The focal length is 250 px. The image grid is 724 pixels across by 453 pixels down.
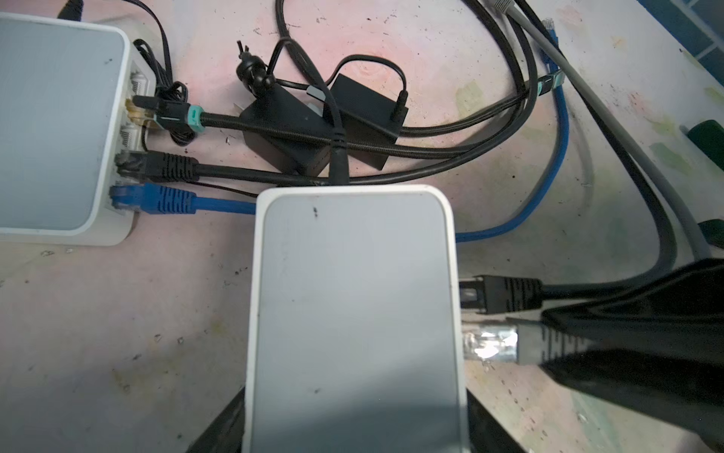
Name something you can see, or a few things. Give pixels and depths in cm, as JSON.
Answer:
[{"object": "black plug", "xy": [506, 293], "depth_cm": 9.1}, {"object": "white switch", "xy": [353, 314], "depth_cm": 8.3}]

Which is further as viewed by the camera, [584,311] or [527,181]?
[527,181]

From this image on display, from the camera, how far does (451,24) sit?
251mm

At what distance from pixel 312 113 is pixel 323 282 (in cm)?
11.5

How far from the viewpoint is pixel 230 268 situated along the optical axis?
0.472ft

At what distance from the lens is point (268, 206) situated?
0.089m

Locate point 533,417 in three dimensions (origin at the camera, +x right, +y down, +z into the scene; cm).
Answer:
(11.1, 9.7, 15.5)

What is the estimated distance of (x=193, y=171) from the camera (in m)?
0.133

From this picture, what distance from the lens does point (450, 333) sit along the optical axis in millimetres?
82

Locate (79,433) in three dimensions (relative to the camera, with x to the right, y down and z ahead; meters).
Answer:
(-0.121, 0.077, 0.112)

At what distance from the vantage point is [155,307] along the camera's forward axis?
0.131 metres

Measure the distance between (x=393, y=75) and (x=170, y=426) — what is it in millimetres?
264

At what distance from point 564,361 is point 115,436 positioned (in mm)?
185

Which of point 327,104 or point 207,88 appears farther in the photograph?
point 207,88

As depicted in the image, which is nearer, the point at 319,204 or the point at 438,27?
the point at 319,204

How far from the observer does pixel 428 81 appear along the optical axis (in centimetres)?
22.1

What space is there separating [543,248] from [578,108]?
16.4 centimetres

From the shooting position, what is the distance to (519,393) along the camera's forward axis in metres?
0.157
